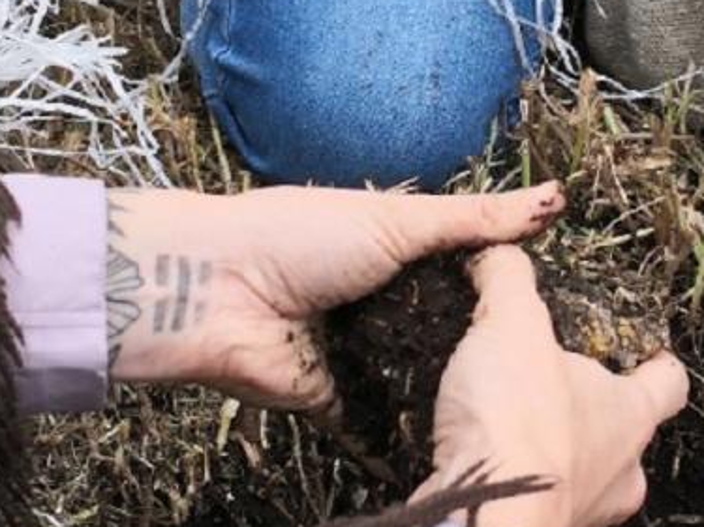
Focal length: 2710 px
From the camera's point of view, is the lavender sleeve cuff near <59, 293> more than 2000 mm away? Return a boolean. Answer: false
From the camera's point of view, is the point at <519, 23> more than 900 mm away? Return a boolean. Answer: true
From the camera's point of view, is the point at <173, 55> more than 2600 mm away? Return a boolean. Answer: false
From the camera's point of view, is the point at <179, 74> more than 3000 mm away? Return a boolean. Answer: false
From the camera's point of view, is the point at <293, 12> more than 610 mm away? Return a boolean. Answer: true
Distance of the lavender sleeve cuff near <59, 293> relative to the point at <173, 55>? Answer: 42.6 cm
